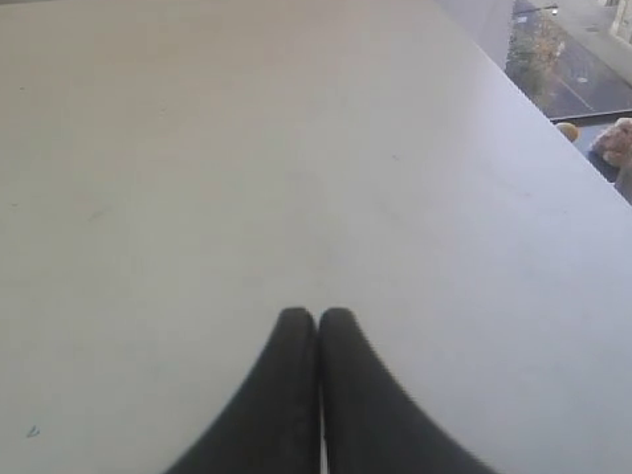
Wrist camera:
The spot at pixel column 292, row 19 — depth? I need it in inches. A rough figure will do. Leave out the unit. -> 25
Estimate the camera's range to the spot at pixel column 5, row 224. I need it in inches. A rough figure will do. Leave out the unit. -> 15
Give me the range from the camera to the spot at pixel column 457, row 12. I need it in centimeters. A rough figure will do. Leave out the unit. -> 83
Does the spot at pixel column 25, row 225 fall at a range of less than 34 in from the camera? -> yes
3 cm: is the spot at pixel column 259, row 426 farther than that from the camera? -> yes
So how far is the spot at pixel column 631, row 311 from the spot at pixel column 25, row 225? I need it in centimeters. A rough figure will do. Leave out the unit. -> 34
